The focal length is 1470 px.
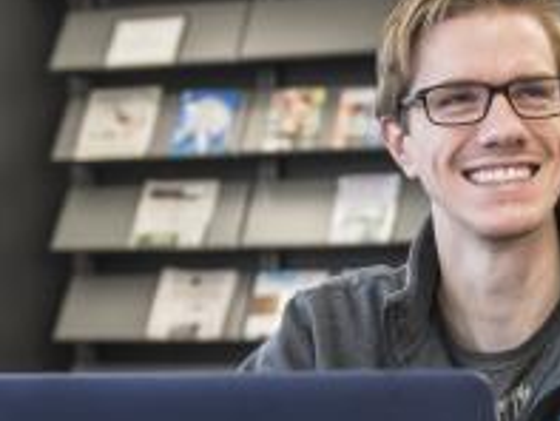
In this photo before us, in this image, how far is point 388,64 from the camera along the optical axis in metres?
1.53

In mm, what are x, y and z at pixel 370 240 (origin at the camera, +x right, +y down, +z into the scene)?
(270, 88, 4366)

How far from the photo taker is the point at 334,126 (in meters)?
4.51

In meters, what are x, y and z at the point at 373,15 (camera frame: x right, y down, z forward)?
(0.28, -0.58, 4.42)

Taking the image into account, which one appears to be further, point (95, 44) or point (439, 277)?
point (95, 44)

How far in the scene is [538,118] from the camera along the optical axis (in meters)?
1.46

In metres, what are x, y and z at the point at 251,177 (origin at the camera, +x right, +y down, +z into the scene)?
(-0.09, -0.10, 4.82)

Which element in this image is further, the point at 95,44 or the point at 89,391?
the point at 95,44

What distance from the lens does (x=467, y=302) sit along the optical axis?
157 centimetres

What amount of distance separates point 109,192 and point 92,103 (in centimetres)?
29

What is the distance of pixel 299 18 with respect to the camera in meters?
4.55

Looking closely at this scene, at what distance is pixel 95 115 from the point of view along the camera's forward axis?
486 cm

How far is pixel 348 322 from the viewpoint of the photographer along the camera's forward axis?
5.26 feet

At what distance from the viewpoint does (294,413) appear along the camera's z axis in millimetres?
805

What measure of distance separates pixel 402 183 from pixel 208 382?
12.0 ft

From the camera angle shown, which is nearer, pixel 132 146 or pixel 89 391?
pixel 89 391

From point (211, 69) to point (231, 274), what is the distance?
0.66 meters

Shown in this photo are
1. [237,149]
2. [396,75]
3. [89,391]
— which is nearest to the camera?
[89,391]

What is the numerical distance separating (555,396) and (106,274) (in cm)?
366

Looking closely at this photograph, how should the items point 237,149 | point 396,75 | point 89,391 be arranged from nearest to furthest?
1. point 89,391
2. point 396,75
3. point 237,149

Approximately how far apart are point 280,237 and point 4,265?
87 centimetres

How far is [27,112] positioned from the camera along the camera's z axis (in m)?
4.84

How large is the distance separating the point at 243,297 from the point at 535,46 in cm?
325
